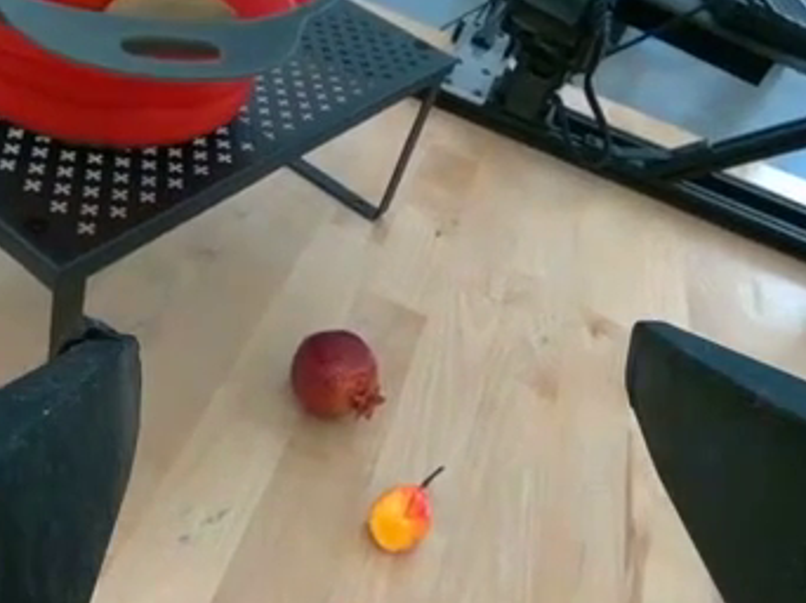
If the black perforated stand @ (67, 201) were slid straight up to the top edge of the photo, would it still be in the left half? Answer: Yes.
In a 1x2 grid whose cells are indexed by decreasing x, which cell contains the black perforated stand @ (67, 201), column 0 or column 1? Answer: Column 1.
